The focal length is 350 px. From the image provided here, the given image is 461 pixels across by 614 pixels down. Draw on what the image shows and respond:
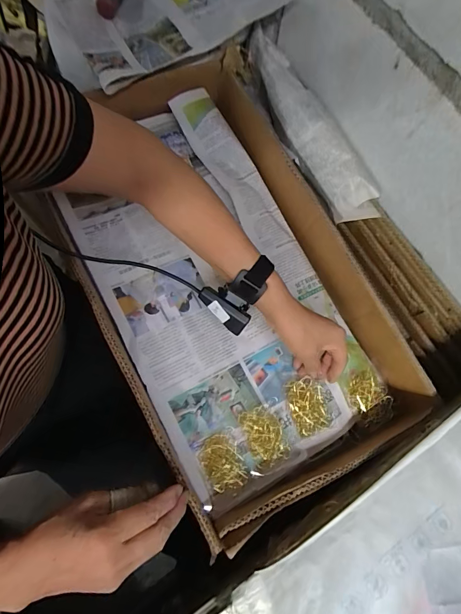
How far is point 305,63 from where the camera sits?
551mm

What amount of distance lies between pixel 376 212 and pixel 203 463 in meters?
0.460

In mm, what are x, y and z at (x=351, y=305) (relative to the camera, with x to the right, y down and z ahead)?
(173, -2, 505)

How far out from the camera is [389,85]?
0.469m

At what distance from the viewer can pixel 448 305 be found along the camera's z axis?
1.782 ft

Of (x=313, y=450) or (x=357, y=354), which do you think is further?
(x=357, y=354)

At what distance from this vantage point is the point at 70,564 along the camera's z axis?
0.274m

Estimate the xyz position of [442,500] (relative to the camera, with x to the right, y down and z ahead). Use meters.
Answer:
(0.221, 0.202, 0.370)

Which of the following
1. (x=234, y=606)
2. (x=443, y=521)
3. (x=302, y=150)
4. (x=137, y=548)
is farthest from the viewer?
(x=302, y=150)

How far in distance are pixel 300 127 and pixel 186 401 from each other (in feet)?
1.449

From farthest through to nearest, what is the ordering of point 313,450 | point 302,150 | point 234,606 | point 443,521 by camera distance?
1. point 302,150
2. point 313,450
3. point 443,521
4. point 234,606

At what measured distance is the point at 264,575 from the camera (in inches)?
13.35

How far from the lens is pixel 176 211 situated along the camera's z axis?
1.231ft

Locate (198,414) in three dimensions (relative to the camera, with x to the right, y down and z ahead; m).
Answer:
(-0.041, 0.135, 0.446)

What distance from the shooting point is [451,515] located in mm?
366

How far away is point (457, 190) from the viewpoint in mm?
465

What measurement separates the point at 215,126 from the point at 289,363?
0.370m

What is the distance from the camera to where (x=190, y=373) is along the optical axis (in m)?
0.460

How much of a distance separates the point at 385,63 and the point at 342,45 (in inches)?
2.88

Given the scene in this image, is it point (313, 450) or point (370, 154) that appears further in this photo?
point (370, 154)

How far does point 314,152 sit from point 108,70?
1.014 feet

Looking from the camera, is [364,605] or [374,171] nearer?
[364,605]

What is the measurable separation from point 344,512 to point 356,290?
0.267 metres
